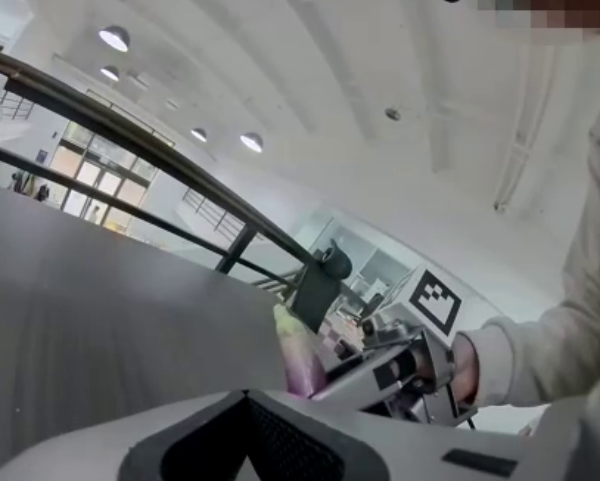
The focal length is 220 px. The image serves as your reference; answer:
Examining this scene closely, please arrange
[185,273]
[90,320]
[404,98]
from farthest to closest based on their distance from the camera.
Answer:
[404,98] → [185,273] → [90,320]

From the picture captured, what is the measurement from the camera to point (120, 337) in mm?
216

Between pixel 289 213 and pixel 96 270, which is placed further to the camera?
pixel 289 213

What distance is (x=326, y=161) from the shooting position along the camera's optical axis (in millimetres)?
5117

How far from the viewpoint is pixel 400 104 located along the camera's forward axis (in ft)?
10.950

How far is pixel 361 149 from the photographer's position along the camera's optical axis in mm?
4836

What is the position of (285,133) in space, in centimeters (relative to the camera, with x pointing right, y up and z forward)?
(-31.1, 290.6, 592.8)

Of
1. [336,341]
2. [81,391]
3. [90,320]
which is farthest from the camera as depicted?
[336,341]

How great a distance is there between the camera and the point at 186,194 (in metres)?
7.176

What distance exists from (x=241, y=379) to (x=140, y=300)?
232 millimetres

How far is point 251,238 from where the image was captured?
0.989 metres

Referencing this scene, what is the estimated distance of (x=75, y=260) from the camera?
0.880 feet

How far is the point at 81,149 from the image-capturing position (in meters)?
4.779

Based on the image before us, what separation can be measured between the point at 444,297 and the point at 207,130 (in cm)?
808.7

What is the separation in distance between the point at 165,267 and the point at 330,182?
465.0 centimetres

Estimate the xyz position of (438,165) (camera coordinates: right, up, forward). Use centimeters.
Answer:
(241.0, 131.9, 372.7)

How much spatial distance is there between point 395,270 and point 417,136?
3.023 m

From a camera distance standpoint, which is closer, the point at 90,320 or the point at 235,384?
the point at 90,320

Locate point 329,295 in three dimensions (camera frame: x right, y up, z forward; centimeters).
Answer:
(19.1, -34.0, 138.1)

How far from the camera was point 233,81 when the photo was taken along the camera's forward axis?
15.358 feet

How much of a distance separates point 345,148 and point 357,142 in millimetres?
305

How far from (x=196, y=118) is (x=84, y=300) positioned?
7.909 metres

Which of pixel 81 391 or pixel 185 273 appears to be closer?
pixel 81 391
